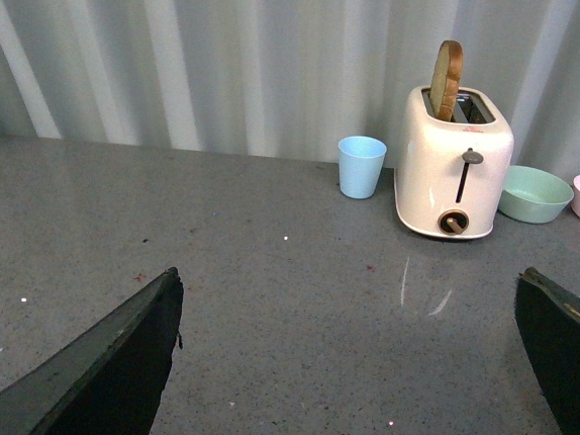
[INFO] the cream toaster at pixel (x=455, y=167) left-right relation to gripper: Right
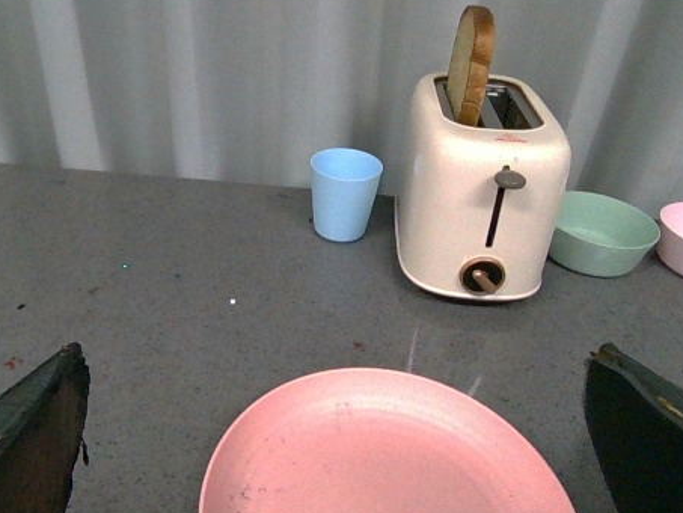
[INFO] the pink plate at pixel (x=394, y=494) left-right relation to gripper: Right
